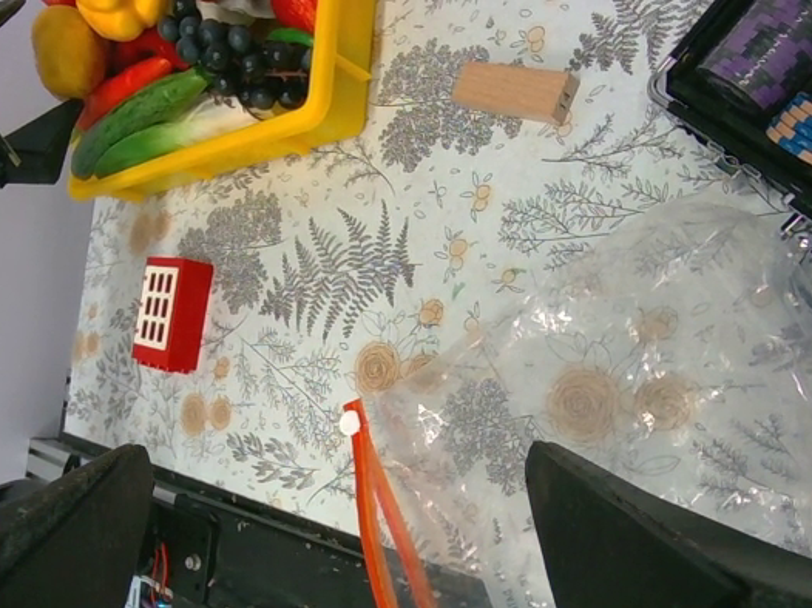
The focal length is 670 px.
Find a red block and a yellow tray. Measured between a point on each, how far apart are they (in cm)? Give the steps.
Red block: at (178, 278), depth ≈ 57.9 cm
Yellow tray: at (328, 119), depth ≈ 45.3 cm
Gap across the image ≈ 16.0 cm
Depth gap = 57.9 - 45.3 = 12.6 cm
Distance = √(gap across the image² + depth gap²) = √(16.0² + 12.6²) = 20.4 cm
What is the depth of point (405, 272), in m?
0.449
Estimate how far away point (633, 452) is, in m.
0.336
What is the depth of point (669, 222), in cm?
33.4
